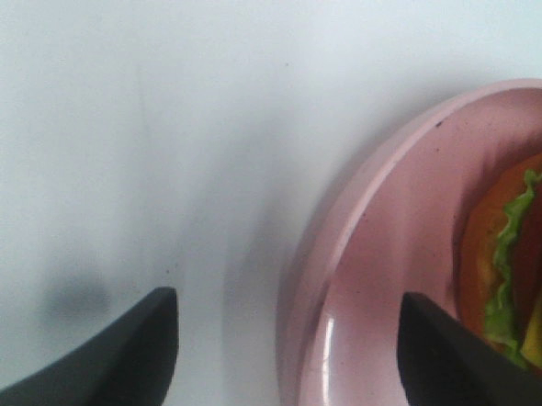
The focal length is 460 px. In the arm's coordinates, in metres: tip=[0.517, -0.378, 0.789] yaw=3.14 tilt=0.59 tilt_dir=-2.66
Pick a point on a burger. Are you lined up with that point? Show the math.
Burger: pixel (524, 253)
Going straight down, the gripper lands at: (246, 294)
Offset right in the image ≈ 0.076 m
Offset up in the image ≈ 0.014 m
Image right, in the arm's axes = (cos(yaw), sin(yaw)) = (cos(3.14), sin(3.14)) = (-1.000, 0.002)
Image up, in the arm's axes = (-sin(yaw), cos(yaw)) = (-0.002, -1.000)
Move = offset right · image right + offset up · image up = 0.076 · (-1.000, 0.002) + 0.014 · (-0.002, -1.000) = (-0.076, -0.014) m
Target = tip + move = (0.517, -0.378) + (-0.076, -0.014) = (0.441, -0.392) m
Distance to move = √((-0.076)² + (-0.014)²) = 0.077 m
Lined up (within 0.02 m)? 0.077 ≥ 0.02, so no
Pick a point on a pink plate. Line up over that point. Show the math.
Pink plate: pixel (387, 241)
Going straight down, the gripper lands at: (246, 294)
Offset right in the image ≈ 0.049 m
Offset up in the image ≈ 0.014 m
Image right, in the arm's axes = (cos(yaw), sin(yaw)) = (cos(3.14), sin(3.14)) = (-1.000, 0.002)
Image up, in the arm's axes = (-sin(yaw), cos(yaw)) = (-0.002, -1.000)
Move = offset right · image right + offset up · image up = 0.049 · (-1.000, 0.002) + 0.014 · (-0.002, -1.000) = (-0.049, -0.014) m
Target = tip + move = (0.517, -0.378) + (-0.049, -0.014) = (0.468, -0.392) m
Distance to move = √((-0.049)² + (-0.014)²) = 0.051 m
Lined up to begin with (within 0.02 m)? 0.051 ≥ 0.02, so no
